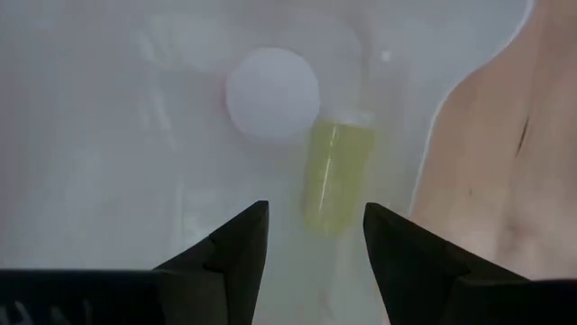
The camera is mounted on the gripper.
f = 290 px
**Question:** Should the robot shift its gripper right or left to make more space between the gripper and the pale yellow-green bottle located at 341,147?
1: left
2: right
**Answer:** 1

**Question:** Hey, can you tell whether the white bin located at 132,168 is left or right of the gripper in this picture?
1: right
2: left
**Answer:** 2

